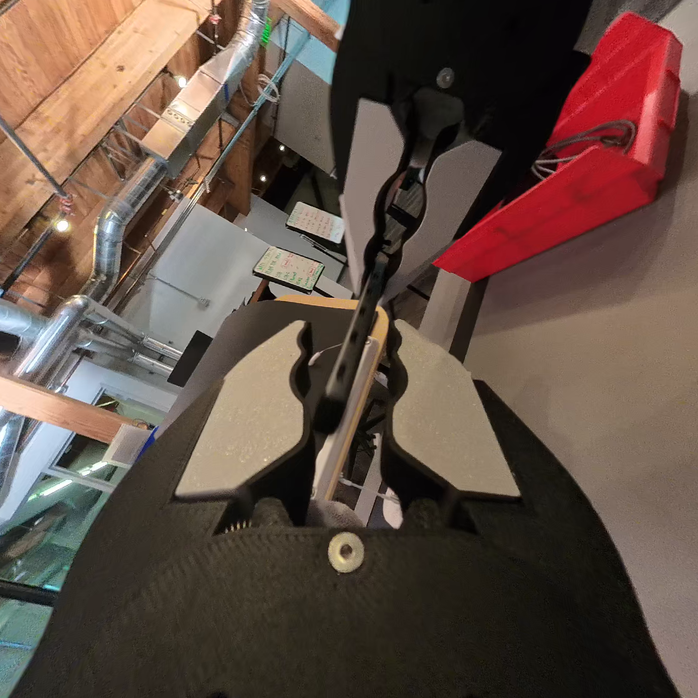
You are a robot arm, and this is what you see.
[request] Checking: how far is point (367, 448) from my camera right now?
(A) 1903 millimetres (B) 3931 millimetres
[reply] A
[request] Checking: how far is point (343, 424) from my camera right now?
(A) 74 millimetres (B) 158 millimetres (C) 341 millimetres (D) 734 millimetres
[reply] C
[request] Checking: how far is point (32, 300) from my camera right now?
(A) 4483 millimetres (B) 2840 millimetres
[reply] B
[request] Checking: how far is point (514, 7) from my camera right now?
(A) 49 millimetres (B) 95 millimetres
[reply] B
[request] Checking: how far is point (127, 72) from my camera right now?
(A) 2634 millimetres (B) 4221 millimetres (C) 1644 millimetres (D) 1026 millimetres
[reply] A
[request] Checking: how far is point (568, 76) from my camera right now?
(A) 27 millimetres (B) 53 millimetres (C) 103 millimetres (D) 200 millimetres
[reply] C
